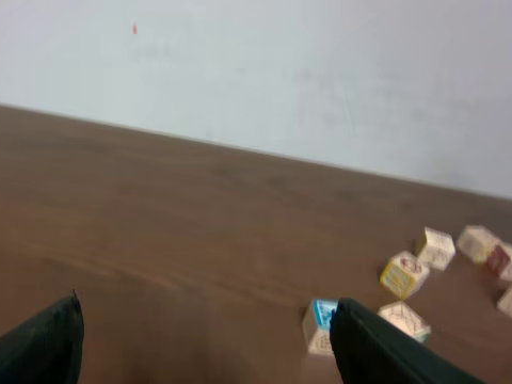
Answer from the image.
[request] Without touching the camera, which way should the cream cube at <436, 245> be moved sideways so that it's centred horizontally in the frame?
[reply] left
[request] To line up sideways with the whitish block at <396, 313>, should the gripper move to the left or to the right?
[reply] right
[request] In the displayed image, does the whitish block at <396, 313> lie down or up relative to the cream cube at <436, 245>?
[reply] down
